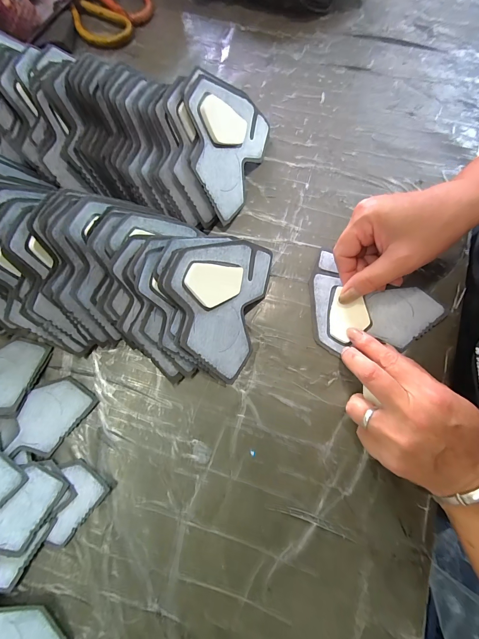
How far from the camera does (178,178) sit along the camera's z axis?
0.857 feet

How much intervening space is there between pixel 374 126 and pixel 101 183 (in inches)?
12.28

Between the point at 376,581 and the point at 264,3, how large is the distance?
623mm

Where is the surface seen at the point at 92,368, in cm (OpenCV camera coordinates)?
(-14.4, 4.8, 27.1)

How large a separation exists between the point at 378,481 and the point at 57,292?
0.32 m

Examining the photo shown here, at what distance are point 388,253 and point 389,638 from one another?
301 millimetres

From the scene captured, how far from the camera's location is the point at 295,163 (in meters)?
0.32

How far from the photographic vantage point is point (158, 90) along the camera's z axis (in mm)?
241

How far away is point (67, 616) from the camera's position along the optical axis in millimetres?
229

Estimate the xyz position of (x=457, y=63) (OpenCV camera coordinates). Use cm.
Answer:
(26.3, -31.0, 33.4)

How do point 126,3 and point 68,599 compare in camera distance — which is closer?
point 68,599

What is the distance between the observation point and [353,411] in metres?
0.22

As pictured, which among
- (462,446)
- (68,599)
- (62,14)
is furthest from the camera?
(62,14)

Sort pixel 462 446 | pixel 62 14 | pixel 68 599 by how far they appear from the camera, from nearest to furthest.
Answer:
pixel 462 446, pixel 68 599, pixel 62 14

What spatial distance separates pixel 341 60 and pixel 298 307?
0.32 metres

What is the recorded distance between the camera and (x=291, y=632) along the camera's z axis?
0.22 m

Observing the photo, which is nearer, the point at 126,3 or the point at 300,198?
the point at 300,198

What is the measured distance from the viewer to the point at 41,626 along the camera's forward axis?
8.80 inches

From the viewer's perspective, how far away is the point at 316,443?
248 mm

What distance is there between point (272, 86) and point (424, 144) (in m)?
0.19

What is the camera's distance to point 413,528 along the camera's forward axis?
0.23m

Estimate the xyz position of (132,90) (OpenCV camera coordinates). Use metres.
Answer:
(-0.091, -0.194, 0.235)

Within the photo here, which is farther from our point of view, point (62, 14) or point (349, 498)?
point (62, 14)
